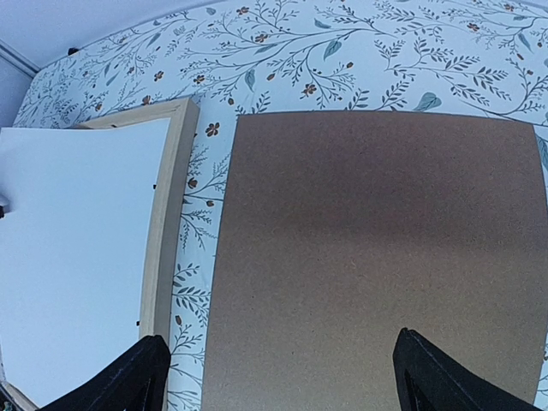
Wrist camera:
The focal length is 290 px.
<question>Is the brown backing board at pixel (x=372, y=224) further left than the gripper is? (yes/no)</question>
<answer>no</answer>
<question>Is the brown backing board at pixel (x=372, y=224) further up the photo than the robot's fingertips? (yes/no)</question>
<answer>Yes.</answer>
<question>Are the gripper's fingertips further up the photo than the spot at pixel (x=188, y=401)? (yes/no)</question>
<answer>Yes.</answer>
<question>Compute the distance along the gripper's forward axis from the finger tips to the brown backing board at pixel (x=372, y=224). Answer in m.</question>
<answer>0.13 m more.</answer>
